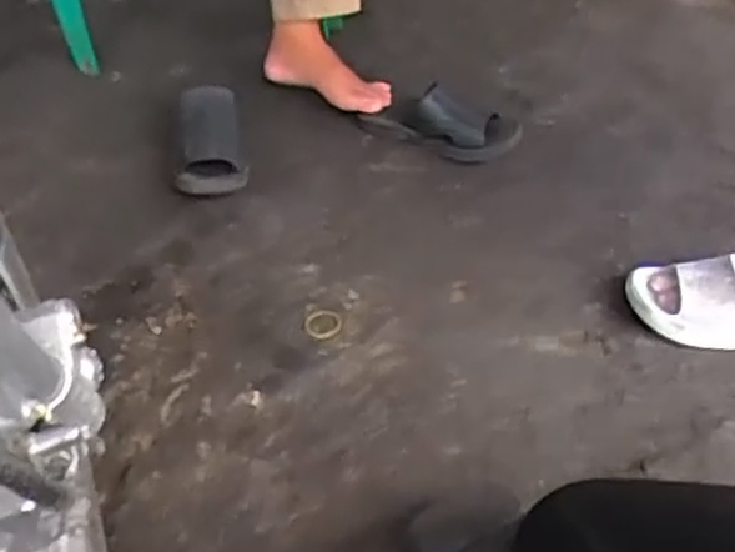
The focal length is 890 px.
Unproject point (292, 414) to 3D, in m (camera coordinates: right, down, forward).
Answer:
(-0.082, 0.152, 0.990)

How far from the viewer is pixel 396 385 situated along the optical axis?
1.02m

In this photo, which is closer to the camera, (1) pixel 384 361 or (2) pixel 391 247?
(1) pixel 384 361

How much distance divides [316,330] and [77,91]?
766mm

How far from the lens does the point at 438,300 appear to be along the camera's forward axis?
1118 mm

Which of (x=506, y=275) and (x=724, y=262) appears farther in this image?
(x=506, y=275)

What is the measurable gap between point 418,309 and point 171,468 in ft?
1.14

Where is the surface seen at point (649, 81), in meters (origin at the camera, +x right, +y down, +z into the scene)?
(0.482, -0.331, 1.488)

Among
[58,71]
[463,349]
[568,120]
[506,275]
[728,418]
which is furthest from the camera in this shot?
[58,71]

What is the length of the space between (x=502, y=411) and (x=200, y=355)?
35.6cm

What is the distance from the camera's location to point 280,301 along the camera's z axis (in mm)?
1136

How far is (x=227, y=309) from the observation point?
1.10 m

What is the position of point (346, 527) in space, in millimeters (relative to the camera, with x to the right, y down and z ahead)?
(-20, 241, 865)

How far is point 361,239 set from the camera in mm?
1220

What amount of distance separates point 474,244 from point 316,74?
407 millimetres

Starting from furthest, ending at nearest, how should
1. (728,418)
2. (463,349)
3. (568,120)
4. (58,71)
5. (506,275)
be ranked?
1. (58,71)
2. (568,120)
3. (506,275)
4. (463,349)
5. (728,418)

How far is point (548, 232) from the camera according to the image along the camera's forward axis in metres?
1.20

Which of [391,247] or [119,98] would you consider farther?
[119,98]

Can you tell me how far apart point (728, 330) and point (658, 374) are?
0.340ft

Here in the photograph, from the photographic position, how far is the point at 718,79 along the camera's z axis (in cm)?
151.2

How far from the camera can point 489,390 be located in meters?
1.01

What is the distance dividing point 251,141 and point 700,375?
0.70 m

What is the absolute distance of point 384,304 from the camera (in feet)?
3.63
